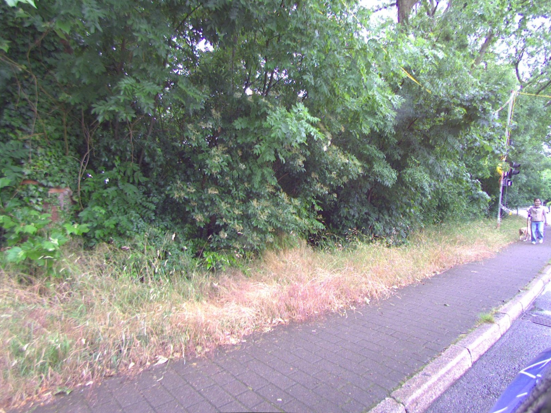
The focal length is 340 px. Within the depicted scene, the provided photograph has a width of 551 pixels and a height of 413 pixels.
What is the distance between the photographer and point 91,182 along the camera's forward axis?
4.03 m

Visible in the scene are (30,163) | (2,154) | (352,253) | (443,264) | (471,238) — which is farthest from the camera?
(471,238)

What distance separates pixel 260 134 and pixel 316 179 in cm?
261

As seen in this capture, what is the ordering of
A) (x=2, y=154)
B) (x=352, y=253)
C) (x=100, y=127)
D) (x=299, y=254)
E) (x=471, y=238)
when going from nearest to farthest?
(x=2, y=154) → (x=100, y=127) → (x=352, y=253) → (x=299, y=254) → (x=471, y=238)

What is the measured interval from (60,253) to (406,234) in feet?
31.3

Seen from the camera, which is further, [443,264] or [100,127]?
[443,264]

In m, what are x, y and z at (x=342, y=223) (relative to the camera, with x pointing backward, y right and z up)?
(-8.44, 1.62, -0.39)

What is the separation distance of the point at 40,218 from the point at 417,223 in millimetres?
9162

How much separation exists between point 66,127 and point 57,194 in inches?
30.2

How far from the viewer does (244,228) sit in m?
4.97

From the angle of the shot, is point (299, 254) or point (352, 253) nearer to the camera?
point (352, 253)

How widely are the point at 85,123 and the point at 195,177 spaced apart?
1.62m

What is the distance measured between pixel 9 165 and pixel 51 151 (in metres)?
0.45

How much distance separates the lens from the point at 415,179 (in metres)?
6.88

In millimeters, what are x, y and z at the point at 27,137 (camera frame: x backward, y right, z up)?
(-3674, -2777, 740)

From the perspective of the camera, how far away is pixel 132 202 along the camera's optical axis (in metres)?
4.32

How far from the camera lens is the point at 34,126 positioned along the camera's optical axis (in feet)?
12.1

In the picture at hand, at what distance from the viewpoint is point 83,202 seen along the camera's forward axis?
4241 mm

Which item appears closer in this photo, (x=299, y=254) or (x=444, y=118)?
(x=299, y=254)

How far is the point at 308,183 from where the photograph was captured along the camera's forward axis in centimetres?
611

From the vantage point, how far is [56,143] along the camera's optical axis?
3.88m

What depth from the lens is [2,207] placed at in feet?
11.0

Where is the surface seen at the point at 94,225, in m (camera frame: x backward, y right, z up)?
(-4.03, -2.20, -0.22)
